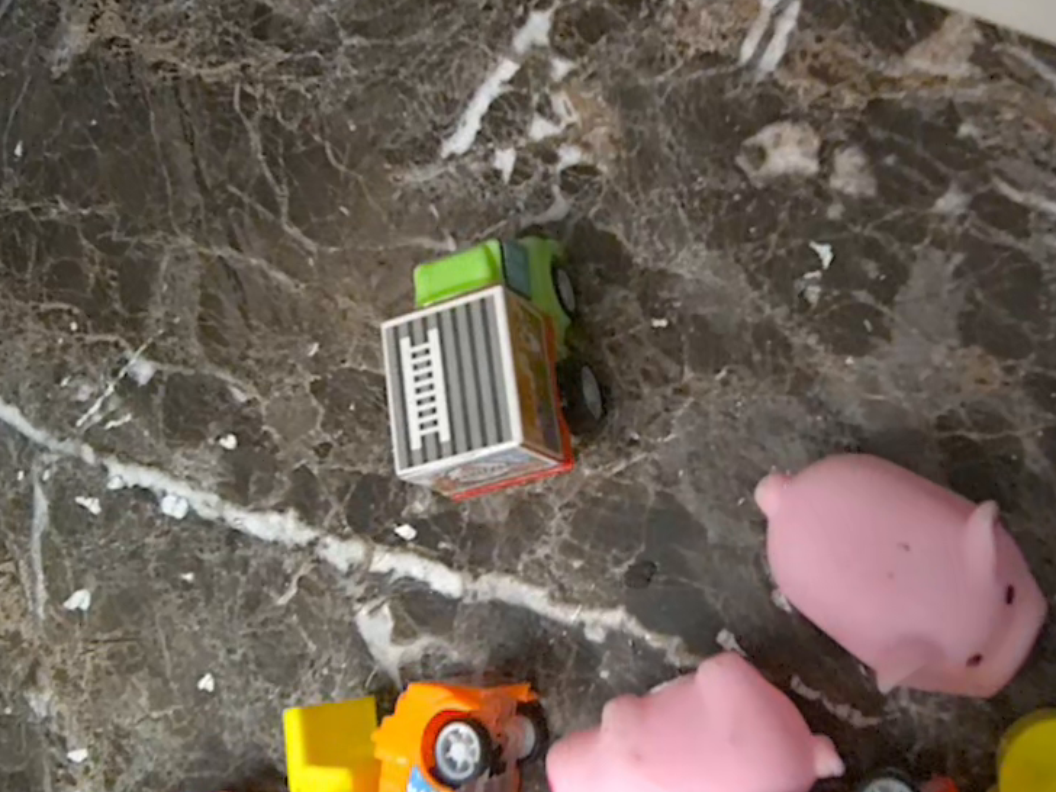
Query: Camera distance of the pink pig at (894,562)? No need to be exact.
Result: ~16 centimetres
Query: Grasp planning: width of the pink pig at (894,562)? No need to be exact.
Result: ~3 centimetres
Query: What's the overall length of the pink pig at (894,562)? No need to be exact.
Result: ~5 centimetres
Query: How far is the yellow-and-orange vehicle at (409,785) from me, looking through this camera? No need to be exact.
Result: ~18 centimetres
